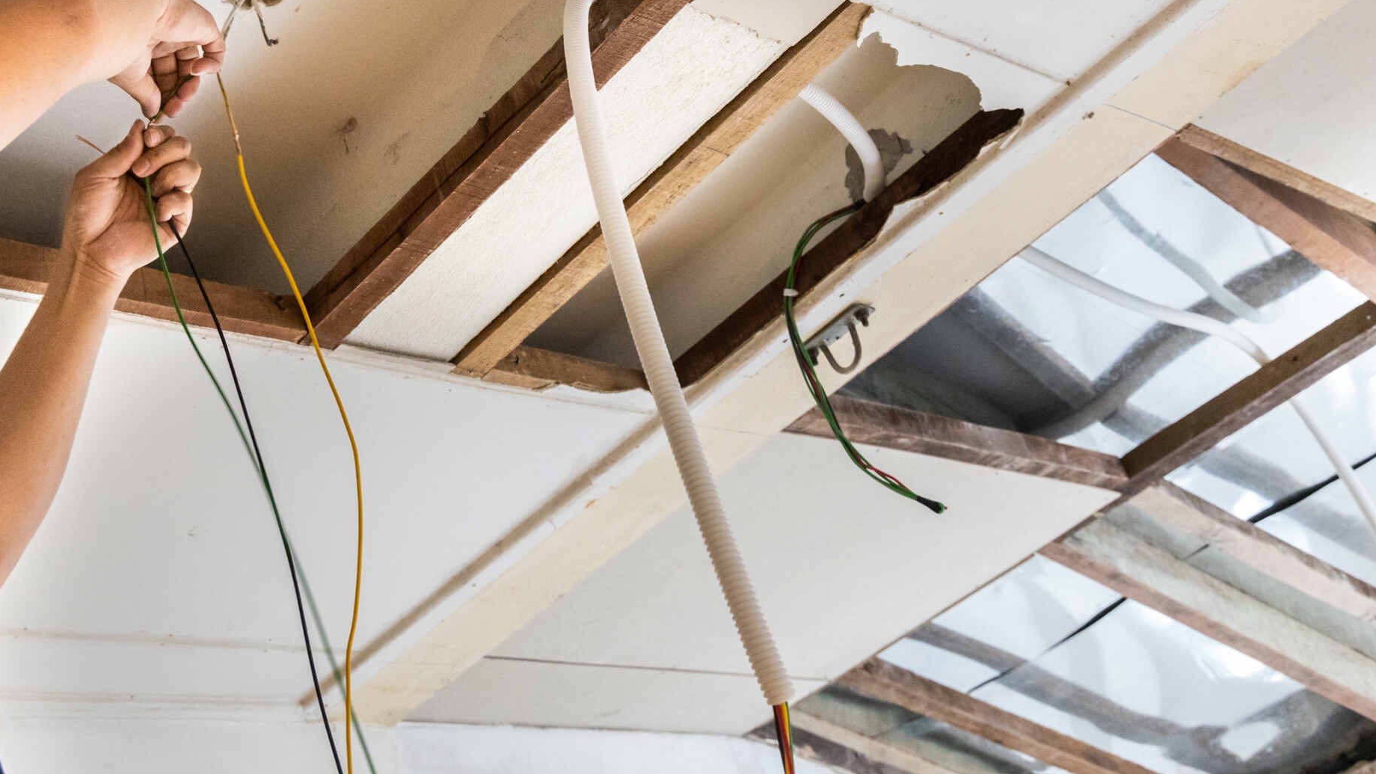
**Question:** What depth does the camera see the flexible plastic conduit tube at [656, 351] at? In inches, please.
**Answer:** around 42.9 in

